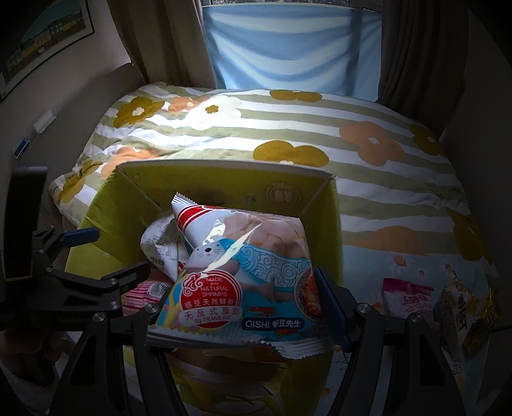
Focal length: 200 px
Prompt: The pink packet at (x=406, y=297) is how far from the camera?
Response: Estimated at 20.5 centimetres.

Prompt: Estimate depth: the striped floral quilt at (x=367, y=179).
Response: It's roughly 56.9 centimetres from the lens.

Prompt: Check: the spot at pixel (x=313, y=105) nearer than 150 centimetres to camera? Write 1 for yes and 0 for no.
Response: 1

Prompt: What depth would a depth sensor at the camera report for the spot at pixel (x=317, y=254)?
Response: Around 18.3 centimetres.

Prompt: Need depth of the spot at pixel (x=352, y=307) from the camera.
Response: I'd estimate 7.2 centimetres.

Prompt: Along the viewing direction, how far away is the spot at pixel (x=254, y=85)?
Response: Around 113.9 centimetres.

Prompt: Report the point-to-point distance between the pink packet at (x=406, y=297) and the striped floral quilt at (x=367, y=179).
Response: It comes to 46.6 centimetres.

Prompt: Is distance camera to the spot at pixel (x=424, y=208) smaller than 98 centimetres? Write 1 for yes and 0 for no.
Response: 1

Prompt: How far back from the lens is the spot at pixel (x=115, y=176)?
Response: Around 23.6 centimetres.

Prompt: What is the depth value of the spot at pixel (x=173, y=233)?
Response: That's 21.8 centimetres.

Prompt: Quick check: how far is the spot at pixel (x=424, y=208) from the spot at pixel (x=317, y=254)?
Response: Somewhere around 57.8 centimetres.

